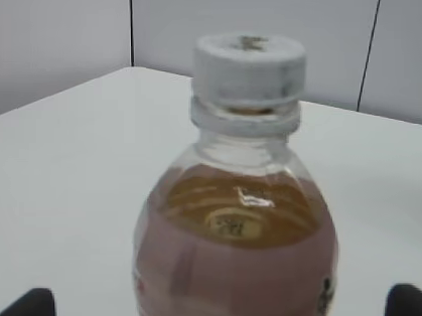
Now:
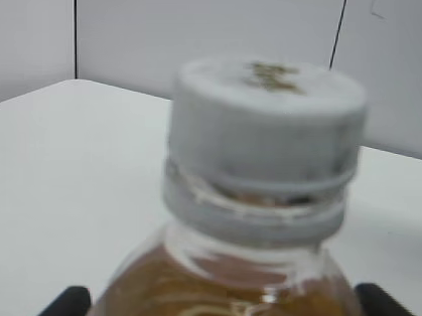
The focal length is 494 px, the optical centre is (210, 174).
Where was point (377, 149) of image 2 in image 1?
[418, 124]
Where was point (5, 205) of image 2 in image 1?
[77, 174]
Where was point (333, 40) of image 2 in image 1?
[373, 20]
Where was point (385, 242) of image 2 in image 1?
[415, 205]
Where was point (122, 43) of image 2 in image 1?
[174, 32]
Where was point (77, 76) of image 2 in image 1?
[133, 64]
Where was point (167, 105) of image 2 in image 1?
hidden
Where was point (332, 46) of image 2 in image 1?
[372, 26]
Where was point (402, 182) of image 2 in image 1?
out of view
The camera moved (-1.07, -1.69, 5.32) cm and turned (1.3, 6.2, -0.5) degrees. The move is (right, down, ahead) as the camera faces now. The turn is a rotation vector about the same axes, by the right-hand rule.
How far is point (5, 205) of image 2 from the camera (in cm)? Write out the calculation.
Match in image 1: (77, 174)
Lens distortion: small
Corrected for the turn = (77, 174) rotated by (-1.3, -6.2, 0.5) degrees = (18, 184)
Shift in y = 184 − 205 = -21 px
Pixels from centre = 184 − 174 = 10 px
Depth = (focal length × move down − pixels from centre × move ahead) ÷ shift = (494 × (-1.69) − 10 × 5.32) ÷ (-21) = (-834.86 − 53.2) ÷ (-21) = -888.06 ÷ (-21) = 42.3 cm
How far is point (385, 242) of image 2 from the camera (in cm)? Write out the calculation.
Match in image 1: (415, 205)
Lens distortion: small
Corrected for the turn = (415, 205) rotated by (-1.3, -6.2, 0.5) degrees = (355, 216)
Shift in x = 355 − 385 = -30 px
Pixels from centre = 355 − 210 = 145 px
Depth = (focal length × move right − pixels from centre × move ahead) ÷ shift = (494 × (-1.07) − 145 × 5.32) ÷ (-30) = (-528.58 − 771.4) ÷ (-30) = -1299.98 ÷ (-30) = 43.3 cm
